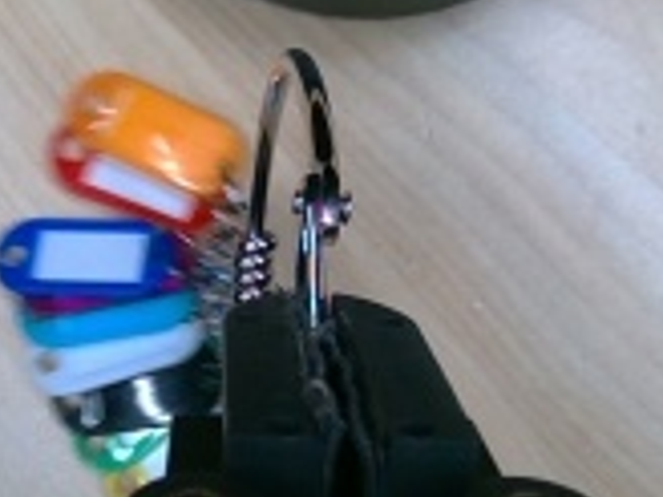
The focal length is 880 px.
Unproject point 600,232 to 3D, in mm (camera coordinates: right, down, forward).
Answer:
(72, -4, 248)

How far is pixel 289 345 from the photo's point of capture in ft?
0.330

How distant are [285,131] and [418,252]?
49mm

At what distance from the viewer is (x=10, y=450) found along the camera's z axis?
23.4cm

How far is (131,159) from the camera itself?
22.8 cm

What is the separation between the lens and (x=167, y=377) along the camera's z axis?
0.721ft

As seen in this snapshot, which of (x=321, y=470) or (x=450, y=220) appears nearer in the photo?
(x=321, y=470)

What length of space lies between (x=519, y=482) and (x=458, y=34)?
0.183 meters

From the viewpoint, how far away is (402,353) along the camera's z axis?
9.6cm

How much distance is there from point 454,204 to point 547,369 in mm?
52

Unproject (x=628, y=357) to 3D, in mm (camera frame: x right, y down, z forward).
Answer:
(81, 31, 249)

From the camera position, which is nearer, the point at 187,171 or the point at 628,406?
the point at 187,171

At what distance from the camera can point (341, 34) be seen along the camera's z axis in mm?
240

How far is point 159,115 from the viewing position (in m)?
0.230

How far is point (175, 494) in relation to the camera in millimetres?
73

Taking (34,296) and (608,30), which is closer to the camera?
(34,296)

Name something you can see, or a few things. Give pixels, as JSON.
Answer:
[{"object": "metal ring", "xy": [293, 179]}]

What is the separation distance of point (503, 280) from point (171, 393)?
0.311 feet
